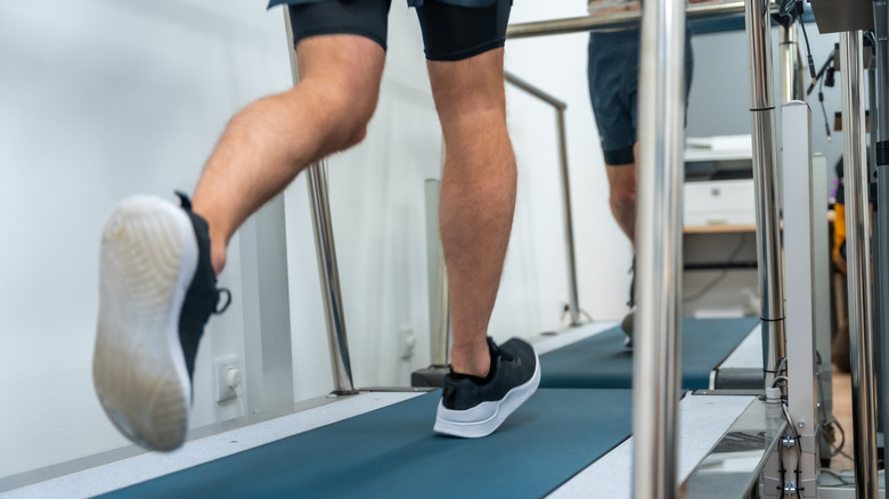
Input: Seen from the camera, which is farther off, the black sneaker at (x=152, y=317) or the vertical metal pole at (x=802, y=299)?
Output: My answer is the vertical metal pole.
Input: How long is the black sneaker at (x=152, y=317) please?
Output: I'd guess 0.30 m.
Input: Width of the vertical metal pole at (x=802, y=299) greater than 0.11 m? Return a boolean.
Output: false
